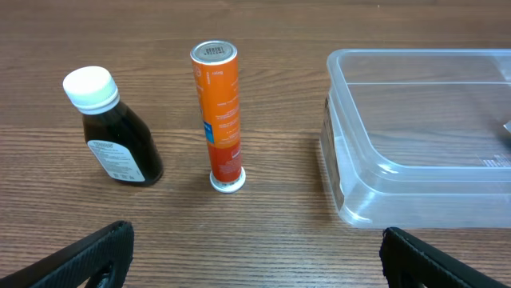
[request] Moving the gripper 20 cm ahead, are its fingertips left short of the bottle?
[reply] no
[request] what move in the camera's directions, left/right, up/down and forward/back, gets the orange cylindrical tube at [213, 54] to where the white cap at [89, 85] is? Use centimeters. No need to be exact.
[reply] left 8 cm, then down 1 cm, then forward 2 cm
[request] Would moving the gripper to the right take it away from the bottle?
[reply] yes
[request] On screen, is the white cap at [89, 85] positioned down or up compared with the bottle?
[reply] up
